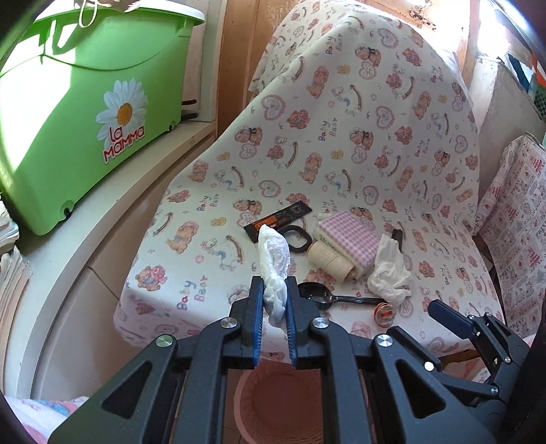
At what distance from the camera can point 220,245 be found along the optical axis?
0.714 feet

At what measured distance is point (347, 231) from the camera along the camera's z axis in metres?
0.22

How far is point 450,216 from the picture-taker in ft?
1.09

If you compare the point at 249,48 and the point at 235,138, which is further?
the point at 249,48

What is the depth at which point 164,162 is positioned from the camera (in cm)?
30.3

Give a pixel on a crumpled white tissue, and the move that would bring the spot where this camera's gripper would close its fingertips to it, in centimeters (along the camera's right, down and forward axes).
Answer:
[273, 260], offset (0.1, -1.6, -0.8)

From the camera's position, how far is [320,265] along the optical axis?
203 mm

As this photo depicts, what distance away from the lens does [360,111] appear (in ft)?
0.80

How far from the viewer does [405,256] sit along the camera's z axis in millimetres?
242

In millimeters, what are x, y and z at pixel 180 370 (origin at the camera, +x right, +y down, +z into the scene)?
(-35, 55, 61)

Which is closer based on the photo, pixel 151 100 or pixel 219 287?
pixel 219 287

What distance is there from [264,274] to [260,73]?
0.46 meters

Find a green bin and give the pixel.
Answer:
[78,113]

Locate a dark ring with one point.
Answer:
(299, 237)

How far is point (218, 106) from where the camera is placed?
0.56m

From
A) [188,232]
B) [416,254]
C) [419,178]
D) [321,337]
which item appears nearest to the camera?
[321,337]

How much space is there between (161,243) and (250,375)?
26.2cm

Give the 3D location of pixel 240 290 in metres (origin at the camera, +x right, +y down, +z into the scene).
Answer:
(-0.028, 0.057, 0.182)

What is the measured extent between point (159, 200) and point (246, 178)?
155mm

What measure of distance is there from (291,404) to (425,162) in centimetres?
61.0
